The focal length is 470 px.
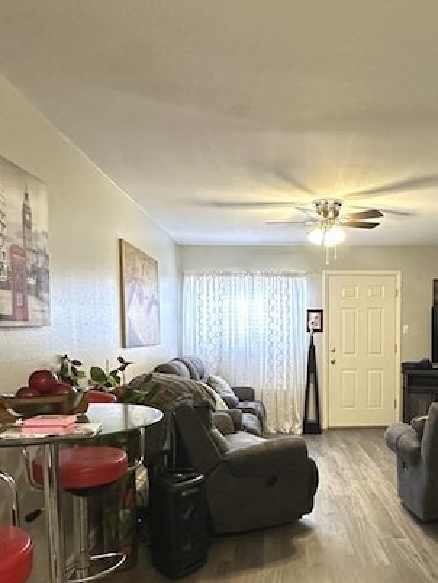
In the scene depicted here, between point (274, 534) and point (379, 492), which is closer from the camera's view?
point (274, 534)

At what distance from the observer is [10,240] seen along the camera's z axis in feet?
7.44

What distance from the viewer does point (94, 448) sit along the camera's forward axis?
2.02 m

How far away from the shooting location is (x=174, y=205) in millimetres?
4322

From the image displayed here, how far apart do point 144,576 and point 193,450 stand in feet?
2.39

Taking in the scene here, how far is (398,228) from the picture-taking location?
495 cm

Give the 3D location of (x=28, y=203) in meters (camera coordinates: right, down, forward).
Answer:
(-0.84, -0.37, 2.46)

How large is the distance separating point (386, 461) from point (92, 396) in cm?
334

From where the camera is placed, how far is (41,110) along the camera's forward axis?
8.74ft

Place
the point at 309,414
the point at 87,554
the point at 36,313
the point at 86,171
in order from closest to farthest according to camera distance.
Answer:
the point at 87,554 → the point at 36,313 → the point at 86,171 → the point at 309,414

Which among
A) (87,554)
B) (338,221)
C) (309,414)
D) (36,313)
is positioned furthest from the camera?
(309,414)

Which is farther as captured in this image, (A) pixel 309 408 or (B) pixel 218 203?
(A) pixel 309 408

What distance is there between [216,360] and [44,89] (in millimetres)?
4205

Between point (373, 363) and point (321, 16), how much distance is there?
16.2 feet

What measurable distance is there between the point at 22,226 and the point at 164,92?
877 millimetres

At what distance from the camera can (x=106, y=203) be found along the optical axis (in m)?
3.61

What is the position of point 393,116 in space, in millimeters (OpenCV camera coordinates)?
(901, -857, 2416)

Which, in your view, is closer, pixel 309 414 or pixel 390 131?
pixel 390 131

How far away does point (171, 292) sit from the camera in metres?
5.78

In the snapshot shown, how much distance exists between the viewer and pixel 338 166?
313 centimetres

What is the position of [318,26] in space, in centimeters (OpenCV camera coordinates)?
(37, -91, 179)

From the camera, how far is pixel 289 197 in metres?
3.88

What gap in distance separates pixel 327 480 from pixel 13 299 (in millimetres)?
2938
